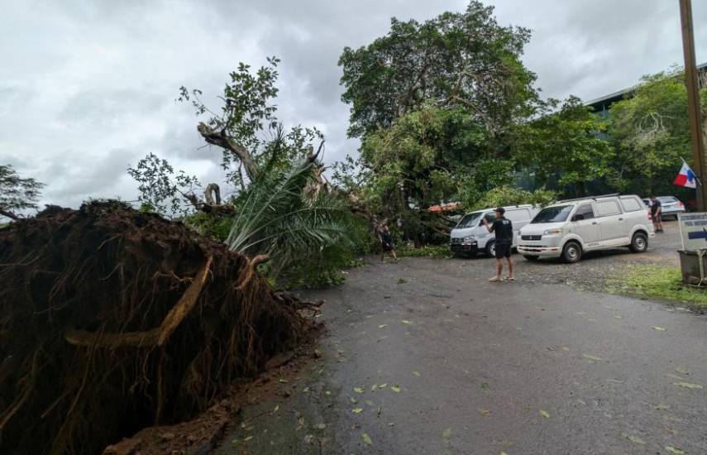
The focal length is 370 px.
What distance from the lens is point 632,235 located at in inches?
451

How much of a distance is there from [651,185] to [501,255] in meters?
25.4

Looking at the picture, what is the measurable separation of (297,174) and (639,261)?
32.2ft

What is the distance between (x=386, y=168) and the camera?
16.0 metres

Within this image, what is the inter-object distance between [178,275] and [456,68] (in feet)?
66.1

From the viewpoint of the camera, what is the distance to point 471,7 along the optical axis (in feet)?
63.1

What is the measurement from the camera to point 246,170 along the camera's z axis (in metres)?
9.00

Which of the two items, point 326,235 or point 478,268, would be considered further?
point 478,268

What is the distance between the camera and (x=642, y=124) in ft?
84.0

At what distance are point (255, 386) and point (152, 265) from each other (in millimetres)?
1878

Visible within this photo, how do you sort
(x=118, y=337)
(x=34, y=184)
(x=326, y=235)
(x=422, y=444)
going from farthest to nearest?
1. (x=34, y=184)
2. (x=326, y=235)
3. (x=118, y=337)
4. (x=422, y=444)

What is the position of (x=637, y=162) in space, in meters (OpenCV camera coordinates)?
(19.27, -4.41, 25.25)

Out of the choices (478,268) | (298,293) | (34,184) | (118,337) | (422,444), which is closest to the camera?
(422,444)

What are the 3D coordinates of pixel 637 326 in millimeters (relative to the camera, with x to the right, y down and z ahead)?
(3998, 1389, 5223)

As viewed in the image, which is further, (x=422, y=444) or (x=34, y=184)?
(x=34, y=184)

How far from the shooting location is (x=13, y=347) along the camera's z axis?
347 centimetres

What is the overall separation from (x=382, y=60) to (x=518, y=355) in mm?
19329

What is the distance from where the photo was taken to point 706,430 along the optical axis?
275 centimetres

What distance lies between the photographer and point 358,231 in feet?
29.5

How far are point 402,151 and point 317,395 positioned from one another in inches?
541

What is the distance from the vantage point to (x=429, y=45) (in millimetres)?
19609

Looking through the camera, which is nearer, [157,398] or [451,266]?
[157,398]

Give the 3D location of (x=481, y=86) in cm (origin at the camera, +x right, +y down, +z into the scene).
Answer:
(670, -737, 1942)
